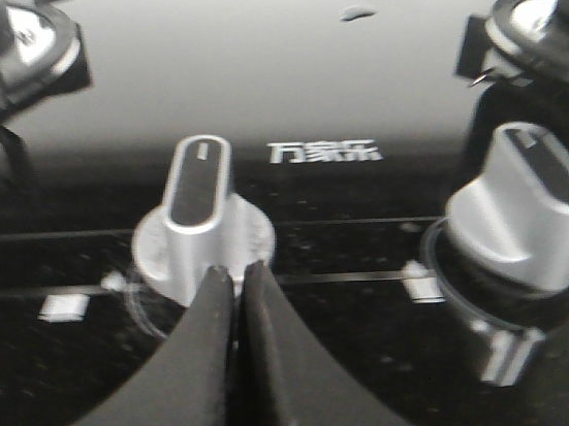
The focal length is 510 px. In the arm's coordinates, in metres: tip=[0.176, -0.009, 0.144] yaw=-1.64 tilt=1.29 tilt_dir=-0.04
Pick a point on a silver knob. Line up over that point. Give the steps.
Silver knob: at (199, 210)
Spot straight below the gripper: (245, 392)
Gap right in the image ≈ -0.010 m
Gap up in the image ≈ 0.025 m
Image right, in the arm's axes = (cos(yaw), sin(yaw)) = (cos(-1.64), sin(-1.64)) = (-0.069, -0.998)
Image up, in the arm's axes = (-sin(yaw), cos(yaw)) = (0.998, -0.069)
Move = gap right * image right + gap up * image up = -0.010 * (-0.069, -0.998) + 0.025 * (0.998, -0.069) = (0.026, 0.008) m
Goal = tip + move = (0.176, -0.009) + (0.026, 0.008) = (0.202, -0.001) m
Distance to move = sqrt(0.026^2 + 0.008^2) = 0.027 m
Lined up before the move (within 0.02 m)? 0.027 >= 0.02, so no
